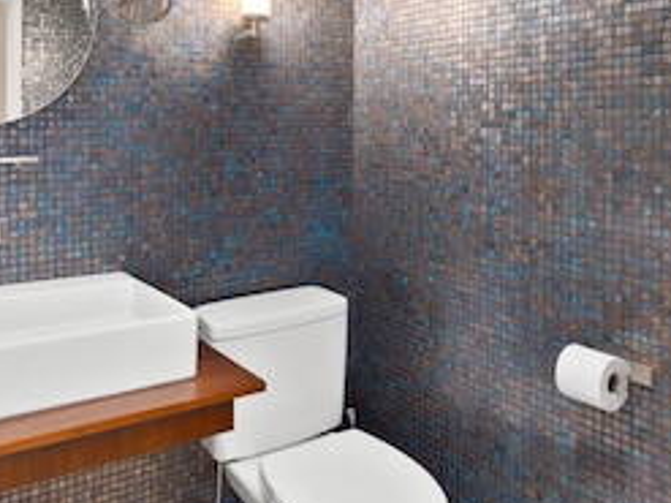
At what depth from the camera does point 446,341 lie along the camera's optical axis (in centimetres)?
210

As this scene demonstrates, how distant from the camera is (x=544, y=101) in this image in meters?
1.72

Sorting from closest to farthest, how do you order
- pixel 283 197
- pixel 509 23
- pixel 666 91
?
pixel 666 91
pixel 509 23
pixel 283 197

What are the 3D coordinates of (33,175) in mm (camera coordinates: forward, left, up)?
(1785, 781, 207)

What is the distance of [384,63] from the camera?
218cm

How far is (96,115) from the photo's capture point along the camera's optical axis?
1847mm

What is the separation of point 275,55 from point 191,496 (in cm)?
133

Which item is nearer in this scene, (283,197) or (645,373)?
(645,373)

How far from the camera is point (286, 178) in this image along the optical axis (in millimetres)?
2218

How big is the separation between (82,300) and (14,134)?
18.1 inches

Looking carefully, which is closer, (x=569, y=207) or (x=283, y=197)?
(x=569, y=207)

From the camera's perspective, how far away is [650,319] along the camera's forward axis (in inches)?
62.2

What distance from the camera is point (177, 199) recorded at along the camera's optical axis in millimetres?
2014

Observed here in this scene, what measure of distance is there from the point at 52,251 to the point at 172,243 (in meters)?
0.33

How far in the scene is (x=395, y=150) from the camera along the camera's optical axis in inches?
86.3

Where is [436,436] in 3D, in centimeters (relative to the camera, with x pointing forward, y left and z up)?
(218, -29, -52)

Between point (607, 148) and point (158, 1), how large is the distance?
1243 mm

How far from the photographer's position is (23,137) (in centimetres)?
176

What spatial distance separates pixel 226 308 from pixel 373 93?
0.83 meters

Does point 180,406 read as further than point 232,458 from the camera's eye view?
No

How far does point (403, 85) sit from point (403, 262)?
1.80 ft

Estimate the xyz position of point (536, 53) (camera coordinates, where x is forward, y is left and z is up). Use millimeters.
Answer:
(1720, -505, 508)

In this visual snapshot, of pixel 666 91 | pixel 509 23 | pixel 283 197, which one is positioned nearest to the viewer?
pixel 666 91
